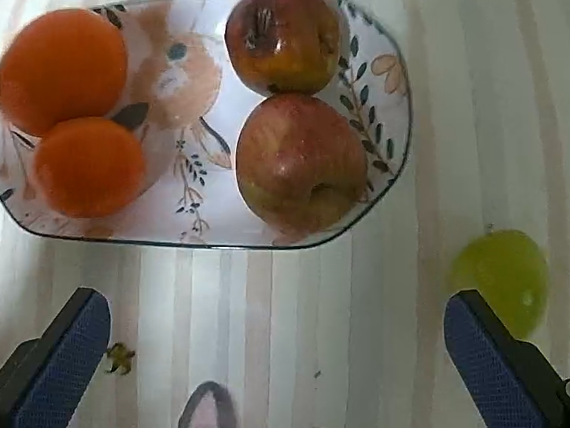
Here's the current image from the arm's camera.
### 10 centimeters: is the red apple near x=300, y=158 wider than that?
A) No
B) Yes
A)

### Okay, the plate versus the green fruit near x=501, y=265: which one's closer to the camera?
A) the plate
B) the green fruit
B)

